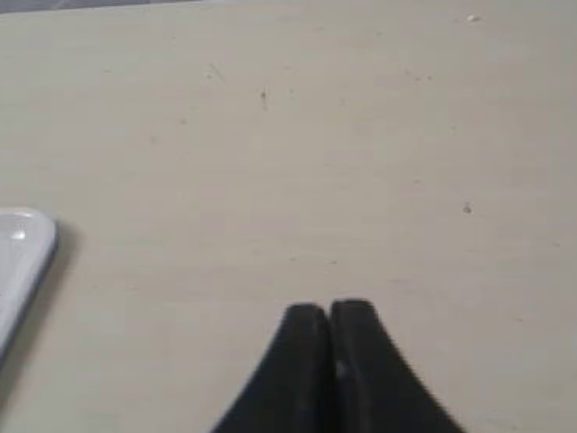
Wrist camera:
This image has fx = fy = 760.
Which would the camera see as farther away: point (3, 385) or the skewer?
not in this picture
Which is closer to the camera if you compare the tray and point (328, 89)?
tray
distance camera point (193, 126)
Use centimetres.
50.7
